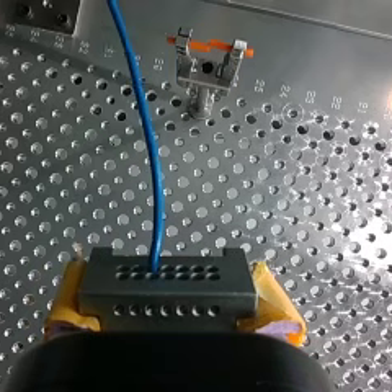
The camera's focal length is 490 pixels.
> i need the depth for the orange-tipped clip at [211, 79]
0.264 meters
> What's the depth of the perforated table at [368, 212] in this frame?
0.391 meters
> Give the depth of pixel [281, 164] relative to the camera.
0.389 meters
> Where along the depth axis is pixel [156, 71], counting from the camera?
0.386 meters
> Is the camera more than 0.2 meters away from pixel [226, 121]? True or false?
true
> Range to pixel [358, 353]?
0.393 meters
